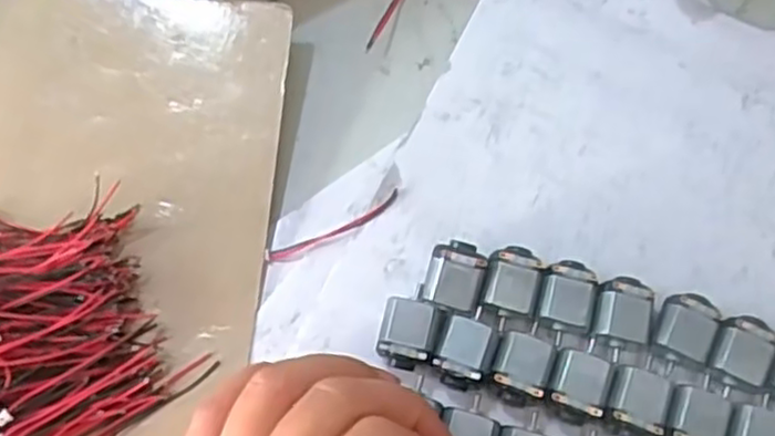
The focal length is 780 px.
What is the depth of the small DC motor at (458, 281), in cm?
27.0
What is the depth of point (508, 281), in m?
0.26
